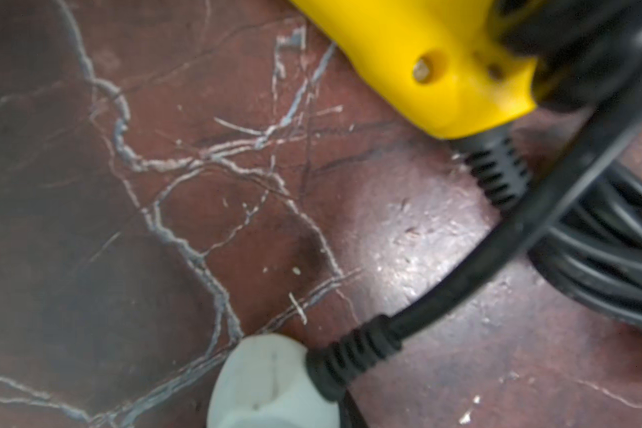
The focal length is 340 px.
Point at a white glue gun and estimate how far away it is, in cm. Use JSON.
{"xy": [266, 394], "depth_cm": 6.7}
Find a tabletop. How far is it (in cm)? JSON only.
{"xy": [10, 223], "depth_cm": 8.5}
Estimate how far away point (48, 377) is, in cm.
9.5
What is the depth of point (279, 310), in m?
0.09
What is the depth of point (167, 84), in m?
0.08
